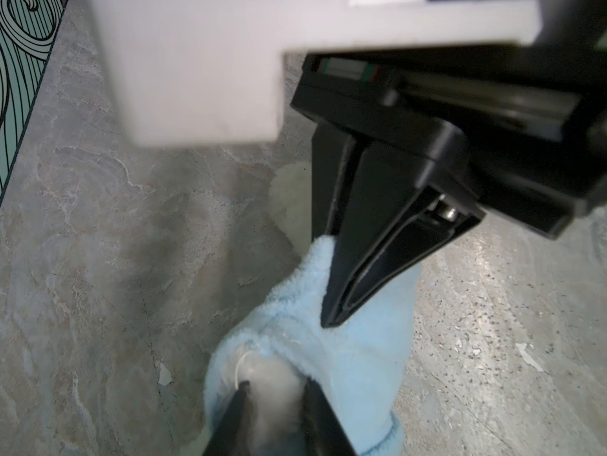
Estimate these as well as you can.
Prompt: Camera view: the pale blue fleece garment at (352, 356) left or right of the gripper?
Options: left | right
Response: right

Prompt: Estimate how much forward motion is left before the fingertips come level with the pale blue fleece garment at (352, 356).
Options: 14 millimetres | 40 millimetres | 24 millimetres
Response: 24 millimetres

